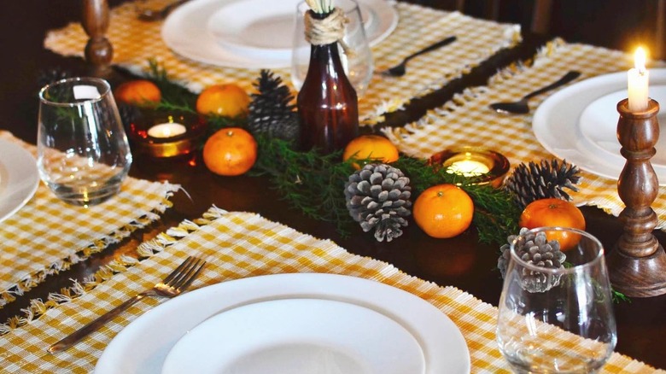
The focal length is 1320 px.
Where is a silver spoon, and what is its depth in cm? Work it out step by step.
Position in the image: (523, 102)
Edge pixels: (498, 112), (580, 73)
Apparent size = √((580 − 498)² + (112 − 73)²) = 91 px
True size ≈ 11.6 cm
Distance from the camera = focal length × true size / apparent size = 1320 × 11.6 / 91 = 168.3 cm
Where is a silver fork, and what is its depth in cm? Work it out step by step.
Position in the image: (156, 290)
Edge pixels: (49, 352), (204, 263)
Apparent size = √((204 − 49)² + (352 − 263)²) = 179 px
True size ≈ 18.5 cm
Distance from the camera = focal length × true size / apparent size = 1320 × 18.5 / 179 = 136.4 cm
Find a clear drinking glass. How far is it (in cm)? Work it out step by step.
Position in the image: (81, 141)
Edge pixels: (73, 78), (90, 204)
Apparent size = √((90 − 73)² + (204 − 78)²) = 127 px
True size ≈ 14.7 cm
Distance from the camera = focal length × true size / apparent size = 1320 × 14.7 / 127 = 152.8 cm
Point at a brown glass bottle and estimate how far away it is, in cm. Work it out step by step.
Position in the image: (327, 101)
Edge pixels: (322, 15), (329, 152)
Apparent size = √((329 − 322)² + (152 − 15)²) = 137 px
True size ≈ 16.1 cm
Distance from the camera = focal length × true size / apparent size = 1320 × 16.1 / 137 = 155.1 cm
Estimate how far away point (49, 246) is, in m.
1.46
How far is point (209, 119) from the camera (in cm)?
166.7
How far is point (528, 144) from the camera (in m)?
1.60
